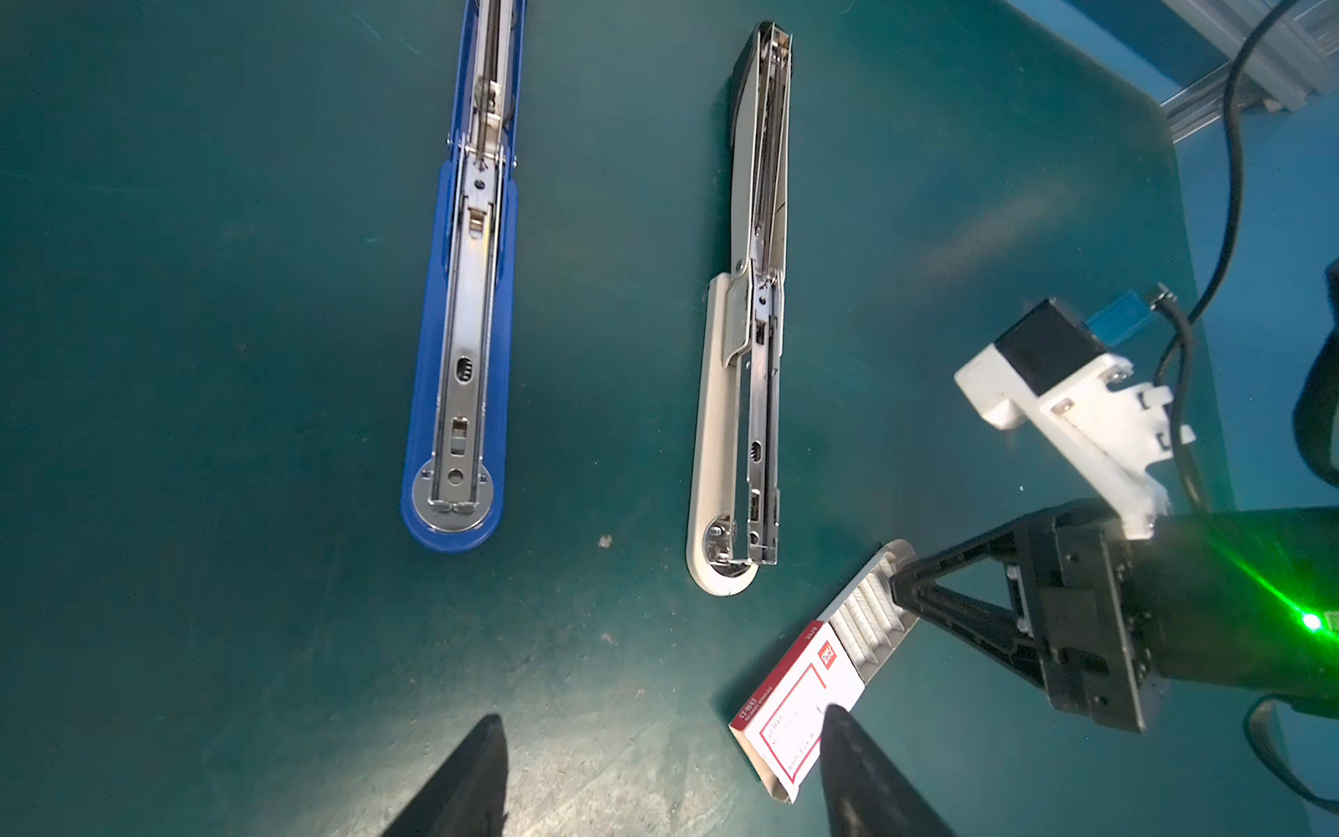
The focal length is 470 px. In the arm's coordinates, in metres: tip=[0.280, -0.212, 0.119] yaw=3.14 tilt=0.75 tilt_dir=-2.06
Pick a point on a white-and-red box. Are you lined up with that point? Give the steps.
White-and-red box: at (789, 711)
Going straight down, the gripper lands at: (550, 624)
Offset right in the image ≈ 0.108 m
Offset up in the image ≈ -0.041 m
Image right, in the arm's axes = (cos(yaw), sin(yaw)) = (cos(3.14), sin(3.14)) = (-1.000, 0.002)
Image up, in the arm's axes = (-sin(yaw), cos(yaw)) = (-0.002, -1.000)
Move = offset right * image right + offset up * image up = 0.108 * (-1.000, 0.002) + (-0.041) * (-0.002, -1.000) = (-0.108, 0.041) m
Target = tip + move = (0.280, -0.212) + (-0.108, 0.041) = (0.172, -0.171) m
Length of the move = sqrt((-0.108)^2 + 0.041^2) = 0.116 m
Lined up (within 0.02 m)? 0.116 >= 0.02, so no
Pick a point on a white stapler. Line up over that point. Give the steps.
White stapler: at (717, 419)
Going straight down, the gripper lands at: (550, 624)
Offset right in the image ≈ 0.078 m
Offset up in the image ≈ 0.086 m
Image right, in the arm's axes = (cos(yaw), sin(yaw)) = (cos(3.14), sin(3.14)) = (-1.000, 0.002)
Image up, in the arm's axes = (-sin(yaw), cos(yaw)) = (-0.002, -1.000)
Move = offset right * image right + offset up * image up = 0.078 * (-1.000, 0.002) + 0.086 * (-0.002, -1.000) = (-0.078, -0.086) m
Target = tip + move = (0.280, -0.212) + (-0.078, -0.086) = (0.202, -0.298) m
Length of the move = sqrt((-0.078)^2 + (-0.086)^2) = 0.116 m
Lined up before the move (within 0.02 m)? 0.116 >= 0.02, so no
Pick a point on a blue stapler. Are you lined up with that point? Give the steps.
Blue stapler: at (462, 325)
Going straight down, the gripper lands at: (550, 624)
Offset right in the image ≈ -0.041 m
Offset up in the image ≈ 0.104 m
Image right, in the arm's axes = (cos(yaw), sin(yaw)) = (cos(3.14), sin(3.14)) = (-1.000, 0.002)
Image up, in the arm's axes = (-sin(yaw), cos(yaw)) = (-0.002, -1.000)
Move = offset right * image right + offset up * image up = -0.041 * (-1.000, 0.002) + 0.104 * (-0.002, -1.000) = (0.041, -0.104) m
Target = tip + move = (0.280, -0.212) + (0.041, -0.104) = (0.321, -0.316) m
Length of the move = sqrt(0.041^2 + (-0.104)^2) = 0.112 m
Lined up (within 0.02 m)? 0.112 >= 0.02, so no
